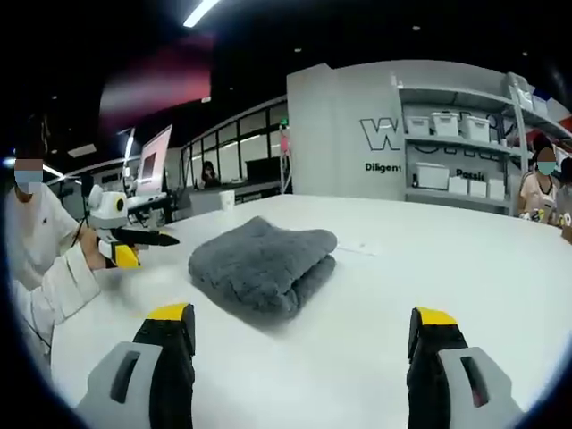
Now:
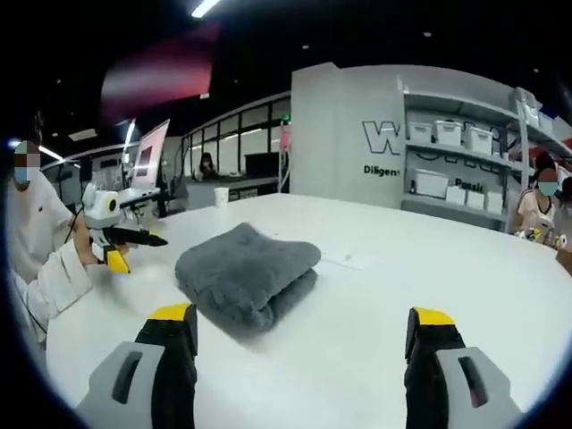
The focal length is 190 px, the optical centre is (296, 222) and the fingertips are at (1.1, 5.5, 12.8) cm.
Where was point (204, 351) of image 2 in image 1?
[213, 346]
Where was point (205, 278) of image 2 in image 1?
[222, 268]
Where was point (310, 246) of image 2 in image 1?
[325, 233]
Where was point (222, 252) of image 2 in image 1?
[236, 245]
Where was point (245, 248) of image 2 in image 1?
[260, 239]
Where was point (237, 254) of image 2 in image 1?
[253, 244]
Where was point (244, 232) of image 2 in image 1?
[257, 226]
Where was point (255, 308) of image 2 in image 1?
[279, 291]
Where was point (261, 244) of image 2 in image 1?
[275, 235]
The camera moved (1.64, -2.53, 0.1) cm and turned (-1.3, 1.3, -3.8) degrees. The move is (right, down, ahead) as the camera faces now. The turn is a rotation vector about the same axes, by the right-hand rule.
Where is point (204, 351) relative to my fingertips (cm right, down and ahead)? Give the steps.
Same point in image 1: (213, 346)
Lens distortion: too large to triangulate
Depth by eye ≈ 15.3 cm
Right of the camera ≈ -10.0 cm
Down from the camera ≈ 14.1 cm
Offset = (right, down, depth) − fingertips = (-10.0, 14.1, 15.3) − (1.1, 5.5, 12.8) = (-11.1, 8.6, 2.5) cm
Between the fingers? no
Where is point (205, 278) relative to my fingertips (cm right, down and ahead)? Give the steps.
Same point in image 1: (222, 268)
Lens distortion: too large to triangulate
Depth by eye ≈ 21.3 cm
Right of the camera ≈ -11.5 cm
Down from the camera ≈ 7.1 cm
Offset = (right, down, depth) − fingertips = (-11.5, 7.1, 21.3) − (1.1, 5.5, 12.8) = (-12.6, 1.6, 8.5) cm
Between the fingers? no
